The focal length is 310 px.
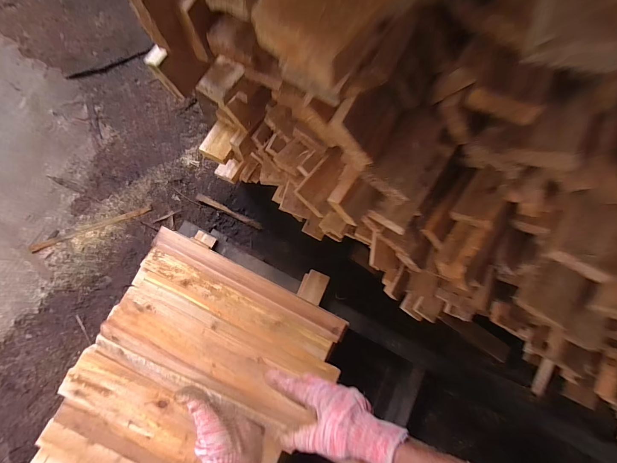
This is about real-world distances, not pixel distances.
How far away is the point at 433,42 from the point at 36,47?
3.823 feet

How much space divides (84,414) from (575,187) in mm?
938

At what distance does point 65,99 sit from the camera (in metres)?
0.903

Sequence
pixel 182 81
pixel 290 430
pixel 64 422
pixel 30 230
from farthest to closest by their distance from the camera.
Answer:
pixel 30 230, pixel 64 422, pixel 290 430, pixel 182 81

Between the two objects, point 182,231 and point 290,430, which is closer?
point 290,430

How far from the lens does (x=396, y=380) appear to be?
916mm

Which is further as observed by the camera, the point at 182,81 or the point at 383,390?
the point at 383,390

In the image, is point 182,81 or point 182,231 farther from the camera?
point 182,231

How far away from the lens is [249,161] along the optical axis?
67.3 centimetres

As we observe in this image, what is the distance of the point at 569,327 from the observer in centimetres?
37.2

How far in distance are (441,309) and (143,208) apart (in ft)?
2.766

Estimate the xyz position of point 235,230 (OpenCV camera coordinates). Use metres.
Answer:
(-0.222, -0.004, 0.957)

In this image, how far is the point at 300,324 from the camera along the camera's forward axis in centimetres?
74.0

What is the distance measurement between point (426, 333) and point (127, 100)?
118.9cm

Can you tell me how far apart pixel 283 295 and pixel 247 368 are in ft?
1.057

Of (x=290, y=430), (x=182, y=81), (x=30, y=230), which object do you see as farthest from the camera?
(x=30, y=230)

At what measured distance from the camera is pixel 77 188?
887 mm

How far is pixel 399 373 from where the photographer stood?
916 mm

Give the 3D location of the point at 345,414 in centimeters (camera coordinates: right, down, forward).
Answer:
(4.5, 22.1, 38.0)

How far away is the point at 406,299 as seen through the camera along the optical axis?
0.733m

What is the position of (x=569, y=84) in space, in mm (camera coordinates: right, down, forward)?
(221, -124, 265)

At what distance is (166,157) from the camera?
947 mm

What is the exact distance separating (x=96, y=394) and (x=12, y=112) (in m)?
0.802
